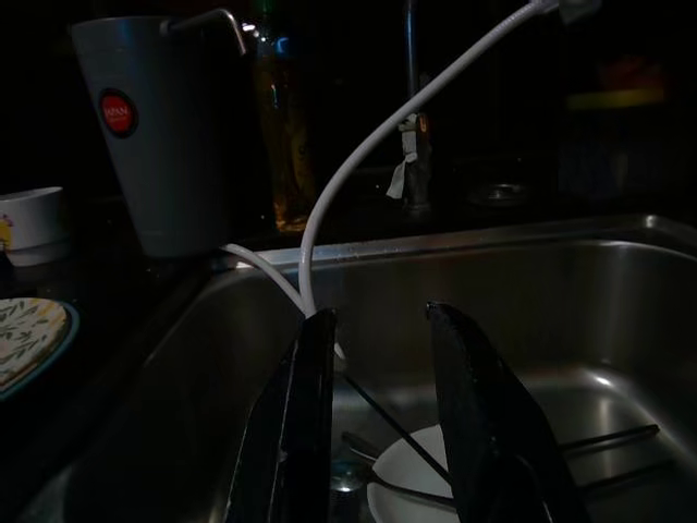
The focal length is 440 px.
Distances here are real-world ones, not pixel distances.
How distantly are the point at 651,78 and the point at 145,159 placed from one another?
1.821ft

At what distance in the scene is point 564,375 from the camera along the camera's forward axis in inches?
20.17

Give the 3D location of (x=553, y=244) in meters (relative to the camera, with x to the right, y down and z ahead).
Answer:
(0.233, -0.007, 0.490)

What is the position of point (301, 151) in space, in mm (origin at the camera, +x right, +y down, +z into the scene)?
(-53, -116, 515)

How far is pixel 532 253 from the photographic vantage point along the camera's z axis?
490 mm

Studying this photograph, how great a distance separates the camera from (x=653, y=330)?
18.17 inches

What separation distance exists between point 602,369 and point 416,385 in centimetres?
21.5

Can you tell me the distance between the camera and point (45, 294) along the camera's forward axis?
43.3cm

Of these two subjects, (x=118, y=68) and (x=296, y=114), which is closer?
(x=118, y=68)

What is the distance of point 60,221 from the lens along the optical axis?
0.535m

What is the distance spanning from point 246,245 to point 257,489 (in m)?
0.481

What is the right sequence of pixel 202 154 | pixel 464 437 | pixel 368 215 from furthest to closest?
1. pixel 368 215
2. pixel 202 154
3. pixel 464 437

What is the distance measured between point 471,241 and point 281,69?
28.6 cm

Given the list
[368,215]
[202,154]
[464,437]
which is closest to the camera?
[464,437]

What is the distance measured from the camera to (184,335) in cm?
40.6

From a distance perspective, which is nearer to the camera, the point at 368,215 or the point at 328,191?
the point at 328,191

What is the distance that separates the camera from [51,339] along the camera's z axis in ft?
0.900

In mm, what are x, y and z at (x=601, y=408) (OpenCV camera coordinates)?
(283, 174, 480)

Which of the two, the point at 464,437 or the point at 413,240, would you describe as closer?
the point at 464,437

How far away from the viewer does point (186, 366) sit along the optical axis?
398 mm

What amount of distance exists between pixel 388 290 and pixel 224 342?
0.188 meters

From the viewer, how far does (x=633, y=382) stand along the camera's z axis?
482 mm

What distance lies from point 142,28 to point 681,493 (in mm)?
655
